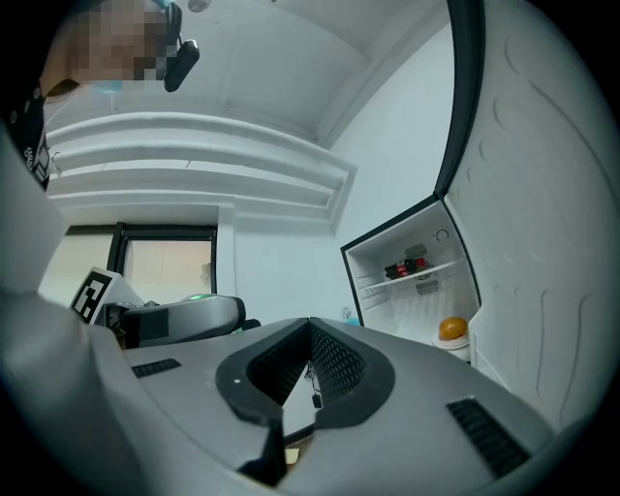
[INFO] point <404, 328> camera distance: 0.527 meters
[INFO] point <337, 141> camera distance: 1.329 meters
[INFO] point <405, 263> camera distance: 0.461 meters
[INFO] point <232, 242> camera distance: 0.899 meters
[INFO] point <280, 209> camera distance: 1.237 meters
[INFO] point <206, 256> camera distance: 1.050 meters
